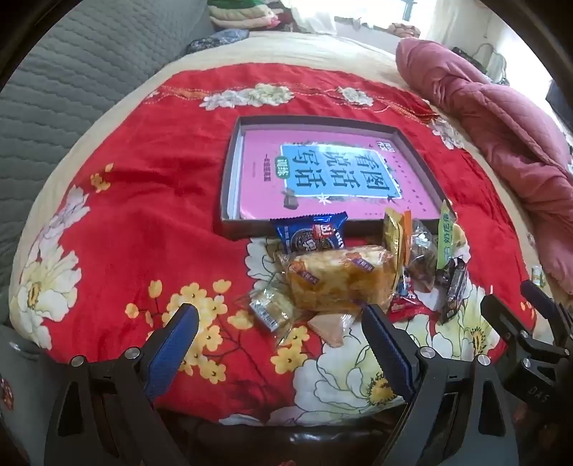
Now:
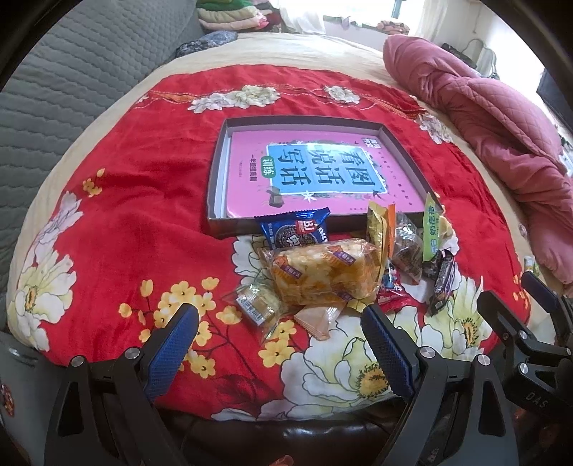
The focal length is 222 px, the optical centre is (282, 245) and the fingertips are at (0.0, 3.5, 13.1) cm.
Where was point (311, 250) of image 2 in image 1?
[329, 256]
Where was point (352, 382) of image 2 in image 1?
[364, 390]
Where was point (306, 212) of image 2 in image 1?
[323, 216]
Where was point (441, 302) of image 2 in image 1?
[452, 311]
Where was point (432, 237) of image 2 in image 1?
[445, 245]
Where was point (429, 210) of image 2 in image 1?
[443, 218]
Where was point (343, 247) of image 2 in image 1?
[361, 254]
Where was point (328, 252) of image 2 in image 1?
[346, 259]
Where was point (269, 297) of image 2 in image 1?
[283, 302]
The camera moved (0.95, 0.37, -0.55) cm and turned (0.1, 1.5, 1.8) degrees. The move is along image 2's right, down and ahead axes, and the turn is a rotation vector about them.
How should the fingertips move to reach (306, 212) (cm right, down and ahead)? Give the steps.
In image 1: (323, 216)
Lens distortion: too large to triangulate
Estimated depth ≈ 21.1 cm
Right of the camera = (x − centre x) × depth / focal length = (306 − 282) × 21.1 / 222 = 2.3 cm
Down from the camera = (y − centre y) × depth / focal length = (212 − 245) × 21.1 / 222 = -3.1 cm
From the fingertips = (right, down, depth) − fingertips = (2.3, -3.1, 21.1) − (0.0, 3.5, 13.1) = (2.3, -6.6, 8.0) cm
Between the fingers? no
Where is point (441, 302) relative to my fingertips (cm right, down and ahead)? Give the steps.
In image 1: (452, 311)
Lens distortion: too large to triangulate
Estimated depth ≈ 19.1 cm
Right of the camera ≈ 17.5 cm
Down from the camera ≈ 6.3 cm
From the fingertips = (right, down, depth) − fingertips = (17.5, 6.3, 19.1) − (0.0, 3.5, 13.1) = (17.5, 2.8, 6.0) cm
Between the fingers? no
